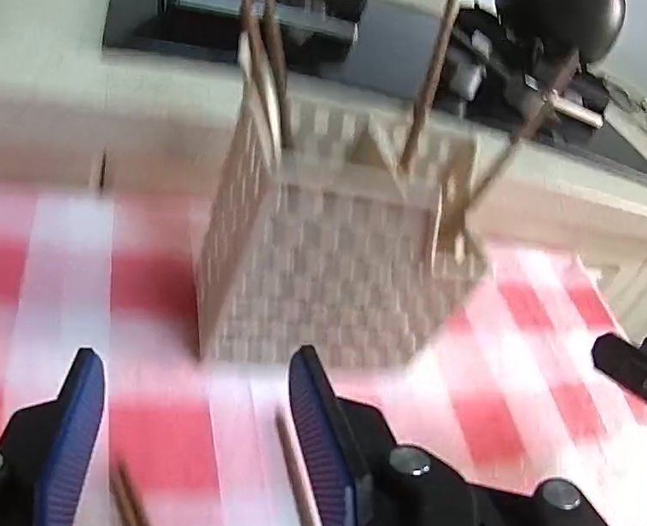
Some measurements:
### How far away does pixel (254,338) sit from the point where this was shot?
roughly 0.288 m

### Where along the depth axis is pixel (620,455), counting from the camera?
roughly 0.384 m

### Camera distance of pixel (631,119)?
roughly 1.024 m

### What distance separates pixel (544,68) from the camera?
roughly 0.651 m

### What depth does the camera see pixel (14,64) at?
roughly 0.290 m

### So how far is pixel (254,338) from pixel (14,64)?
roughly 0.241 m

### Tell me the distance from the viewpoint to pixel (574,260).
roughly 0.591 m

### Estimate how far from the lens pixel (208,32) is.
roughly 0.420 m

